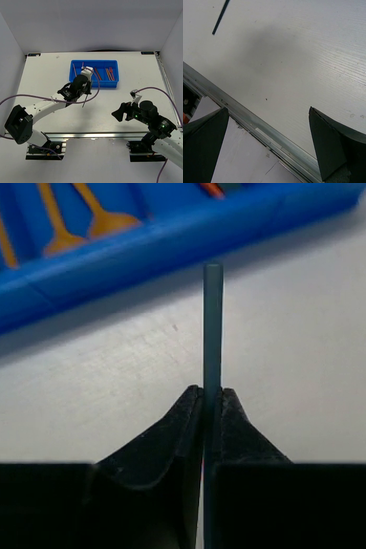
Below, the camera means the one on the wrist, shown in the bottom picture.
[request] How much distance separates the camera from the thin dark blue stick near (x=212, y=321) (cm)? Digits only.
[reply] 13.2
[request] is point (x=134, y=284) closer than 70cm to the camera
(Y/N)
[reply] Y
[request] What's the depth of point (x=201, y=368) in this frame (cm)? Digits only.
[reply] 30.1
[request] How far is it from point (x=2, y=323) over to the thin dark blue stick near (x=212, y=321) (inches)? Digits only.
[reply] 7.8
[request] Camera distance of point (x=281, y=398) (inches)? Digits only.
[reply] 11.8
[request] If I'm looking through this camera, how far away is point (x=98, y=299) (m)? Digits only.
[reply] 0.303
